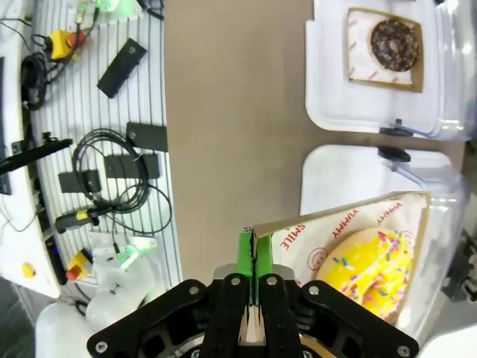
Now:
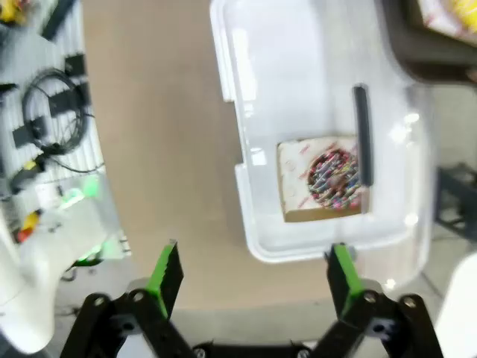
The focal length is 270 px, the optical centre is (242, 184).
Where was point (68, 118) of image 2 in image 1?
[127, 182]
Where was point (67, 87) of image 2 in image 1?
[127, 153]
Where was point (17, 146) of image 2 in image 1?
[63, 190]
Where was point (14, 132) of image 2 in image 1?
[60, 175]
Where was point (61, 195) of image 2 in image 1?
[117, 251]
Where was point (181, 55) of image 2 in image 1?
[267, 191]
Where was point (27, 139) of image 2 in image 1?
[78, 189]
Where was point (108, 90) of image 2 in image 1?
[192, 202]
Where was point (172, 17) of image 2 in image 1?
[264, 153]
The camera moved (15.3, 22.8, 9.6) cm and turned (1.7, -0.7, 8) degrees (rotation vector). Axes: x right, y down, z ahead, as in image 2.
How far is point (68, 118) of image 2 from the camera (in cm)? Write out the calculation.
Match in image 1: (127, 182)
Lens distortion: too large to triangulate
Depth ≈ 57.7 cm
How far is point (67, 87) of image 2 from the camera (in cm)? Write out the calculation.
Match in image 1: (127, 153)
Lens distortion: too large to triangulate
Depth ≈ 54.9 cm
